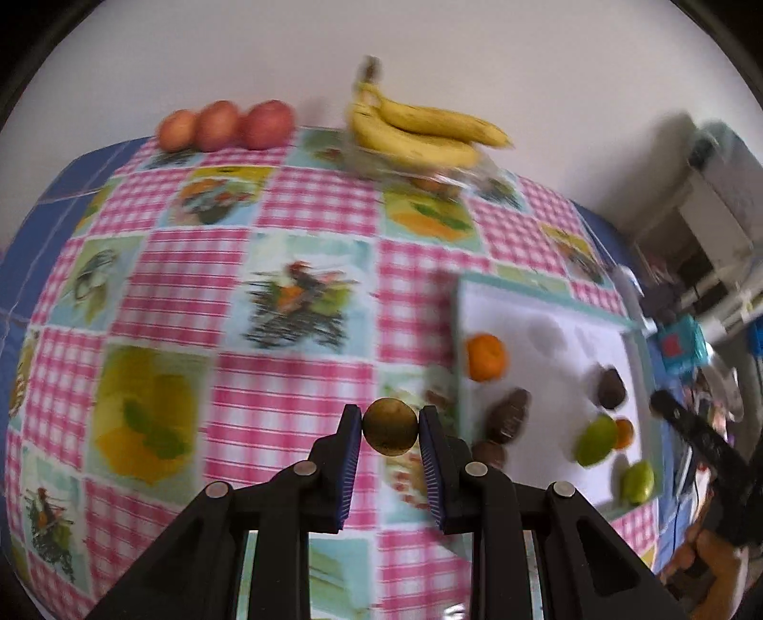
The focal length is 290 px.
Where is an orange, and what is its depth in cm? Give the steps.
Pixel: (489, 358)
Edges: (486, 333), (490, 379)
Span in the image = √((490 - 486)² + (379 - 333)²) = 46 px
Actual span ≈ 3.5 cm
Depth = focal length × actual span / span in the image = 290 × 3.5 / 46 = 22.1 cm
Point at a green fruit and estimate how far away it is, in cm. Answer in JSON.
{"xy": [597, 440], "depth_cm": 20.2}
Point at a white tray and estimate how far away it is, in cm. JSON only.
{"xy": [560, 341], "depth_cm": 27.3}
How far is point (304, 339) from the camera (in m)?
0.22
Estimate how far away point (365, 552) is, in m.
0.16
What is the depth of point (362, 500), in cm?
17.7
